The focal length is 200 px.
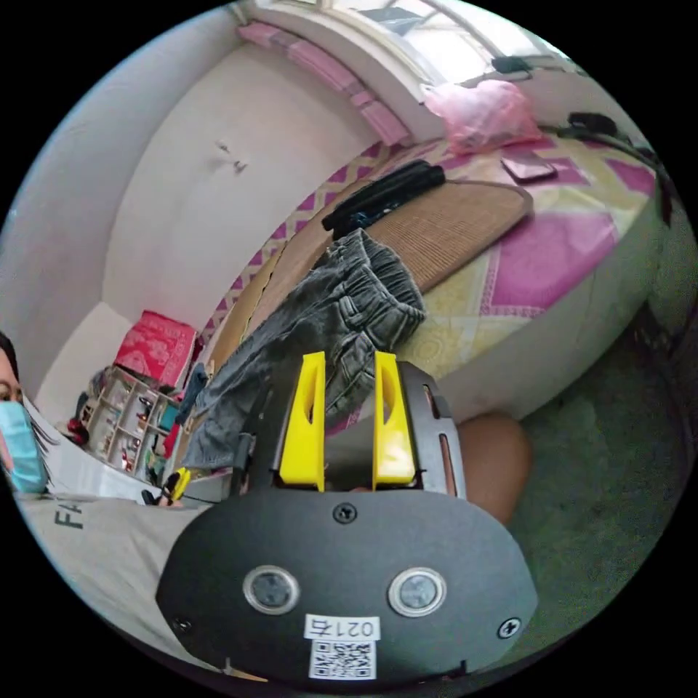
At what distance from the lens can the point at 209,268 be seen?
2.68m

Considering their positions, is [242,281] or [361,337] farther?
[242,281]

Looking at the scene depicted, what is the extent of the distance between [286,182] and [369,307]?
2908 mm

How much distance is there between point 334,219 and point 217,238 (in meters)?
2.69

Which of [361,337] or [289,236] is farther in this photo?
[289,236]

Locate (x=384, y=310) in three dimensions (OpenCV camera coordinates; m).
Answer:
(0.063, -0.074, 0.341)

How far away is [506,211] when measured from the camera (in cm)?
30.0

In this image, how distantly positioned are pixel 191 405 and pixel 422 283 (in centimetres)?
154.6

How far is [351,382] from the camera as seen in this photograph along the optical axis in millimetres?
315

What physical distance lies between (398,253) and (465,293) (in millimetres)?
263

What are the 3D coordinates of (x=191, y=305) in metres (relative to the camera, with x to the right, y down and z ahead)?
(-2.820, -0.885, 3.028)

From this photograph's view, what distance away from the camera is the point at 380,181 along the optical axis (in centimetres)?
66.6

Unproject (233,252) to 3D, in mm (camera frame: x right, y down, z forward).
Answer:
(-1737, -1537, 2617)

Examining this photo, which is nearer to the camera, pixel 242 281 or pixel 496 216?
pixel 496 216

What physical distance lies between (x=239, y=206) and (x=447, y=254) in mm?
3074

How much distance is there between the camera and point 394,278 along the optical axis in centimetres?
41.4

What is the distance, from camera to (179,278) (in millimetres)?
2635

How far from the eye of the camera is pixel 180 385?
9.279 ft

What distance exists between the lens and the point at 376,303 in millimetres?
365

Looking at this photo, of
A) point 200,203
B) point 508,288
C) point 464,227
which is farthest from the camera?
point 200,203

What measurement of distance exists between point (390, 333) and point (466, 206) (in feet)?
1.48

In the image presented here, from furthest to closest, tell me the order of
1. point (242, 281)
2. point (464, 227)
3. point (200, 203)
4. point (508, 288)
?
point (242, 281)
point (200, 203)
point (464, 227)
point (508, 288)

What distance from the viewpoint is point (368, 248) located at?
0.56m
